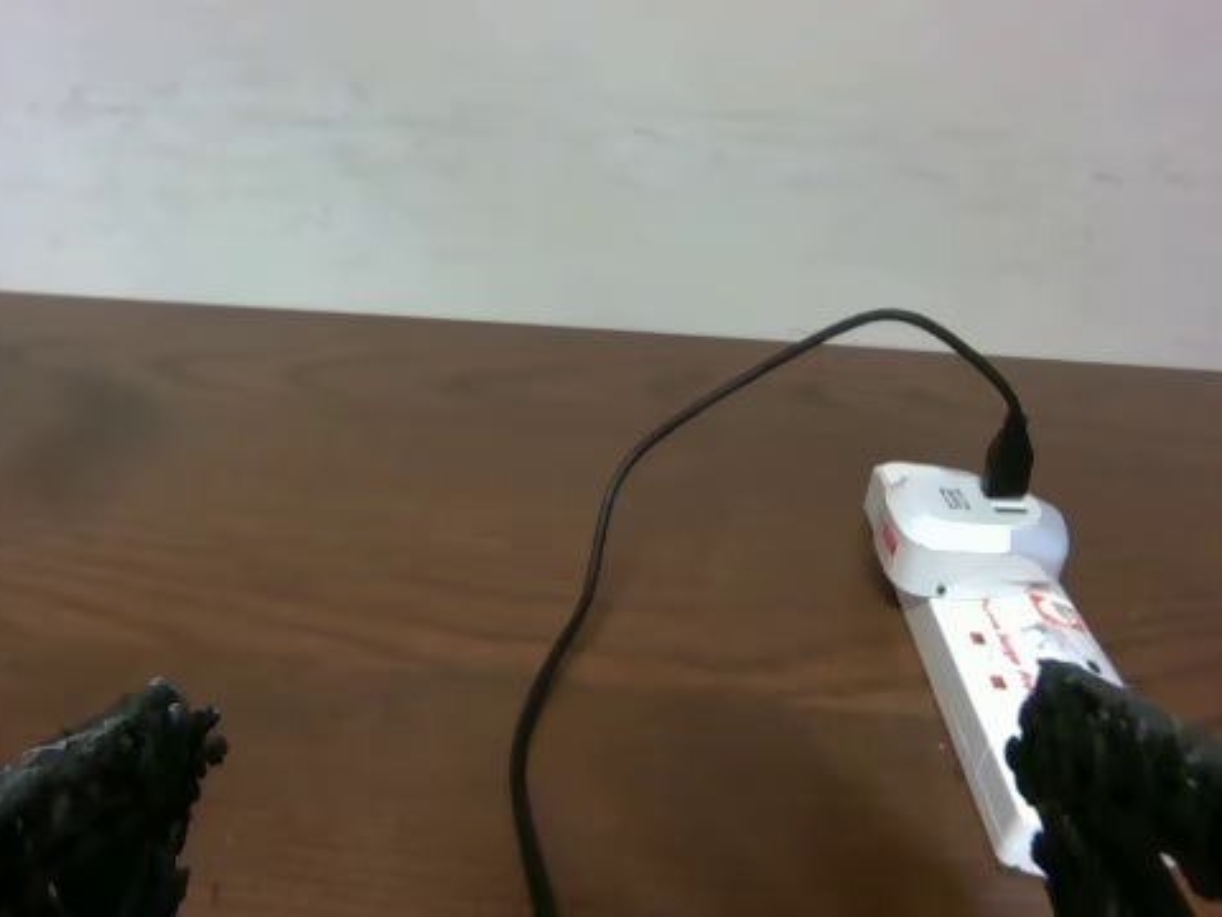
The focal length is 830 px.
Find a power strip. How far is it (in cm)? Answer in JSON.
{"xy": [968, 548], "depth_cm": 31.7}
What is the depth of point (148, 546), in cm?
38.4
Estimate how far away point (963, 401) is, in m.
0.530
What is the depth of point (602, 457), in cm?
46.3
